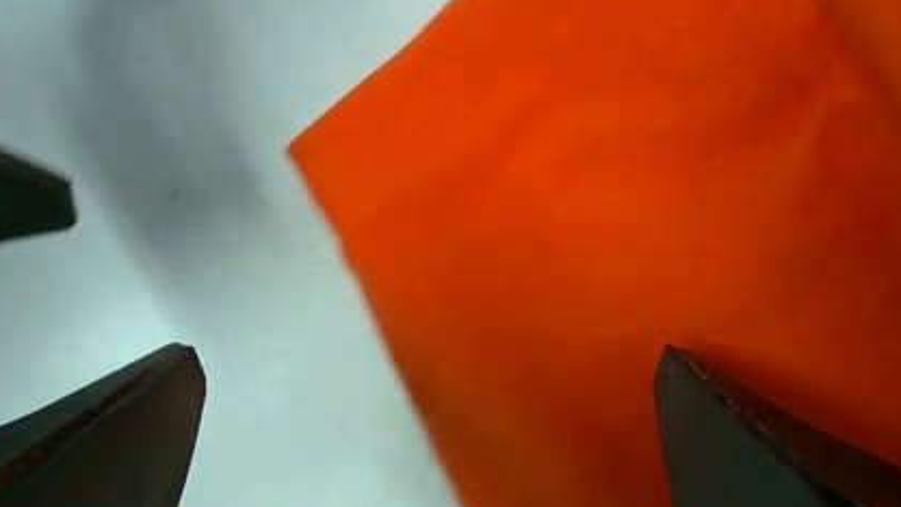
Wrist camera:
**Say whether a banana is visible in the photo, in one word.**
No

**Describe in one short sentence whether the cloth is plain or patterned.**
The cloth is a plain solid colour with no printed pattern.

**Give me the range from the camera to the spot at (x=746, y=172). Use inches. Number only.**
6.3

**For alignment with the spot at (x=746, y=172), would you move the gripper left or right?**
right

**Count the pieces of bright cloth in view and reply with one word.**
One

